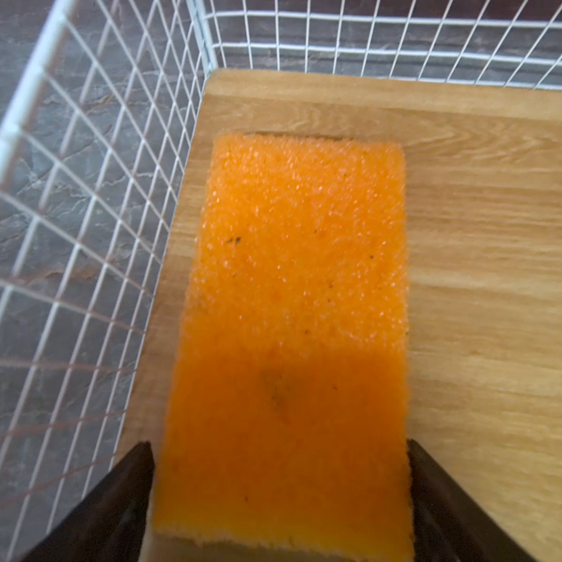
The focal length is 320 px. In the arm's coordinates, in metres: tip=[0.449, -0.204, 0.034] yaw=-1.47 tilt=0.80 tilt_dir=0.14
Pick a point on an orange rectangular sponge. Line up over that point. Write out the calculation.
Orange rectangular sponge: at (283, 467)
Where the gripper would land: (271, 462)
Offset right in the picture ~ 0.003 m
Offset up in the picture ~ 0.001 m
Picture right, in the arm's axes = (cos(yaw), sin(yaw)) = (cos(-1.47), sin(-1.47)) = (0.101, -0.995)
Picture up, in the arm's axes = (-sin(yaw), cos(yaw)) = (0.995, 0.101)
Move = offset right * picture right + offset up * picture up = 0.003 * (0.101, -0.995) + 0.001 * (0.995, 0.101) = (0.001, -0.003) m
Goal = tip + move = (0.449, -0.204) + (0.001, -0.003) = (0.450, -0.207) m
Length of the move = sqrt(0.001**2 + (-0.003)**2) = 0.003 m
Lined up before moving (within 0.02 m)? 0.003 < 0.02, so yes
